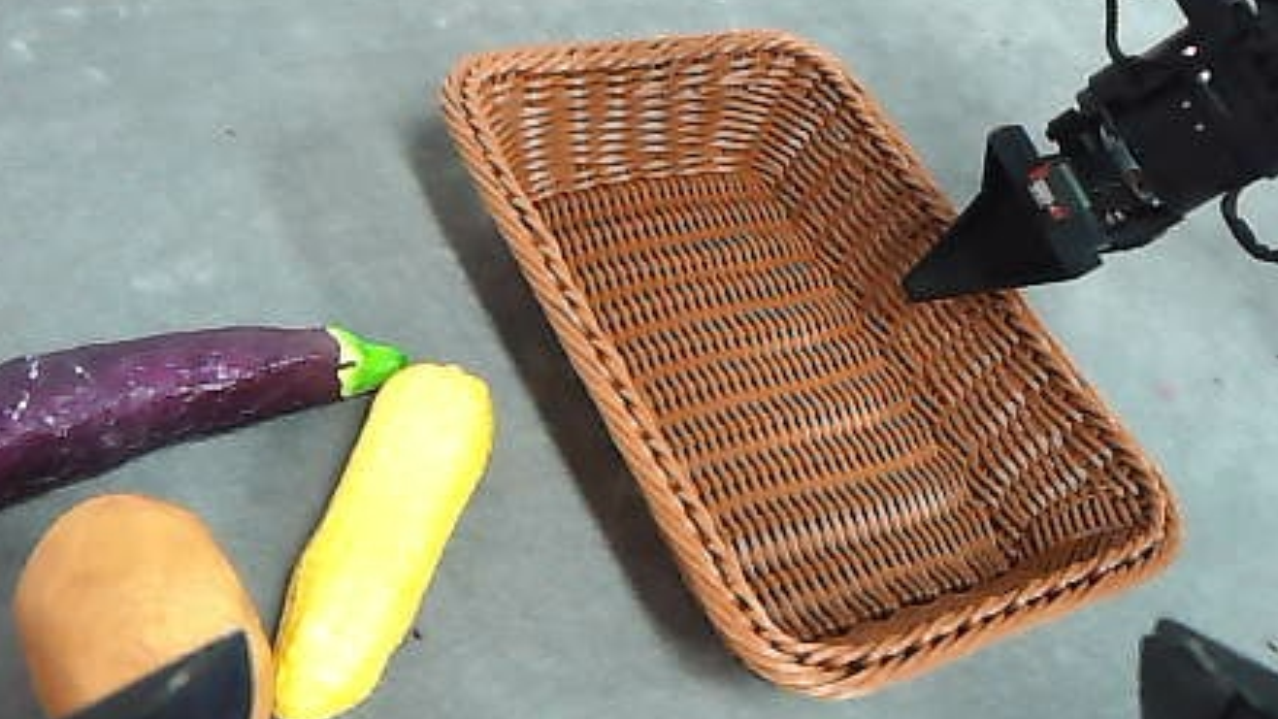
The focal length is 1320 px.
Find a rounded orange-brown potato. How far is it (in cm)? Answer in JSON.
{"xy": [132, 583], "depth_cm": 34.9}
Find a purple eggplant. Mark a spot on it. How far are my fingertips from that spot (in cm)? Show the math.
Where the fingertips would meet: pixel (699, 670), depth ≈ 13.3 cm
Purple eggplant: pixel (21, 429), depth ≈ 39.1 cm
Ahead = object depth - fingertip depth = 39.1 - 13.3 = 25.8 cm
Right of the fingertips ≈ -20.0 cm
Down from the fingertips ≈ -1.9 cm
Straight-line distance = √(ahead² + right² + down²) = √(25.8² + (-20.0)² + (-1.9)²) = 32.7 cm
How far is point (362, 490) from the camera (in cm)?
41.4
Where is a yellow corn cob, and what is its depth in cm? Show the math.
Position in the image: (417, 461)
Opposite edges: (320, 521), (431, 573)
Size in pixels = √((431 - 320)² + (573 - 521)²) = 123 px
True size ≈ 3.7 cm
Distance = focal length · true size / size in pixels = 1320 · 3.7 / 123 = 39.7 cm
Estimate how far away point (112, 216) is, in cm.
49.3
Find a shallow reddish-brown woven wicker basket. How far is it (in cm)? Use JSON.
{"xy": [889, 481], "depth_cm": 51.9}
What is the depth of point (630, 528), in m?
0.480
